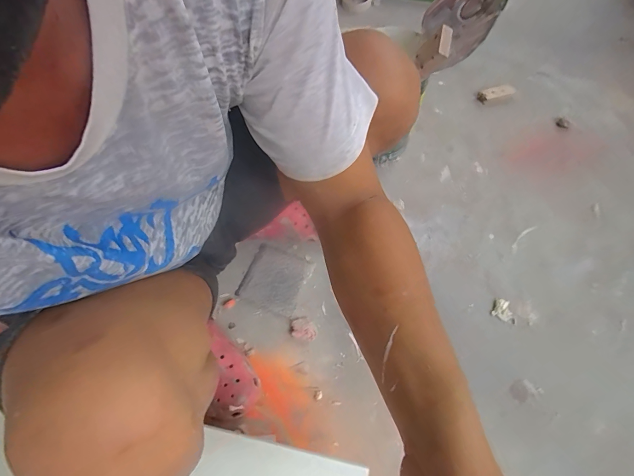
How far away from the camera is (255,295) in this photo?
637 mm

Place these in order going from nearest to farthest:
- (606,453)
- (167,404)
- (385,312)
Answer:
(167,404) < (385,312) < (606,453)

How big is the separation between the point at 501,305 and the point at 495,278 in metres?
0.05

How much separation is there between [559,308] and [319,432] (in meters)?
0.48

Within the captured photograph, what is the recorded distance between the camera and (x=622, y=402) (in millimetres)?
550

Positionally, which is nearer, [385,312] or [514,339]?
[385,312]

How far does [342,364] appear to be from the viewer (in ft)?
1.92

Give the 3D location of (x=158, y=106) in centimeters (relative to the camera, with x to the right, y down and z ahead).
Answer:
(-9.4, -7.8, 20.1)

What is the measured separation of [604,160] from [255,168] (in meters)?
0.78

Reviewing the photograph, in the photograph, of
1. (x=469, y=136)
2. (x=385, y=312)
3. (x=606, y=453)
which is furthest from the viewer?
(x=469, y=136)

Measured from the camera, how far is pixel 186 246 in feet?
1.09

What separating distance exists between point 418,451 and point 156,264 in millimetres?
250

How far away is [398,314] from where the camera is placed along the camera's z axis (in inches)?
9.47

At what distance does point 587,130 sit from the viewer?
764 millimetres

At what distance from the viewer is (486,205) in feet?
2.28

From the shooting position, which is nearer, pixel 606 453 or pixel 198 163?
pixel 198 163

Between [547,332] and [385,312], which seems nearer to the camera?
[385,312]

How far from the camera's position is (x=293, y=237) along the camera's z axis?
0.63 meters

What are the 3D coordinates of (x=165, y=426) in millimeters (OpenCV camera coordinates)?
(-92, 114, 203)

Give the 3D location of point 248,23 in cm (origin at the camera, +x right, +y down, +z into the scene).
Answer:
(-4.1, -12.7, 19.8)

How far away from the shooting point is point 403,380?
21.8cm

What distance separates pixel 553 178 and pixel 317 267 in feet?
1.74

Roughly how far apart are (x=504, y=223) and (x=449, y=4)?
0.41m
